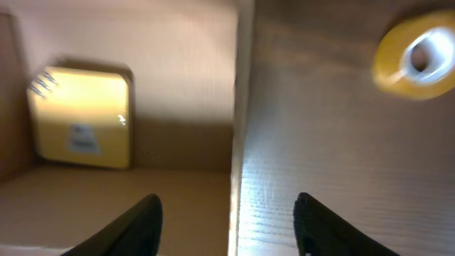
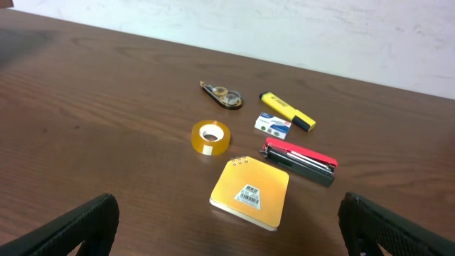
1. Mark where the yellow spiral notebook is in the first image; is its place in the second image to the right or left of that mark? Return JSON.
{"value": "right"}
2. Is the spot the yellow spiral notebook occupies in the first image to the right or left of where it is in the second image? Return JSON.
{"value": "left"}
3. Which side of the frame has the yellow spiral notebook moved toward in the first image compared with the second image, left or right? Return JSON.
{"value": "left"}
